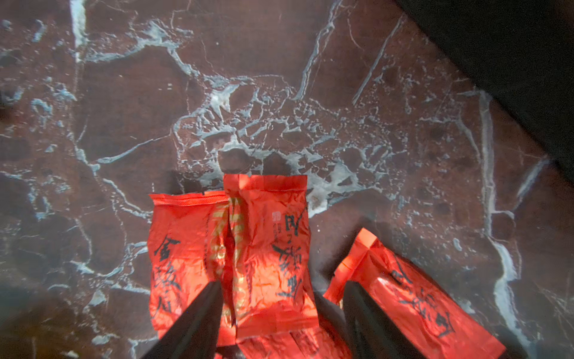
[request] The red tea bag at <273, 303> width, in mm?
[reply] 47 mm.
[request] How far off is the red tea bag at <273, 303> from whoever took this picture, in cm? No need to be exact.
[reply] 13 cm.
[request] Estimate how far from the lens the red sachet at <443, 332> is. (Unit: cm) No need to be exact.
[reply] 13 cm.
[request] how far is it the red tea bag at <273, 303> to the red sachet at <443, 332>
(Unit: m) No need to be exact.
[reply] 0.11 m.
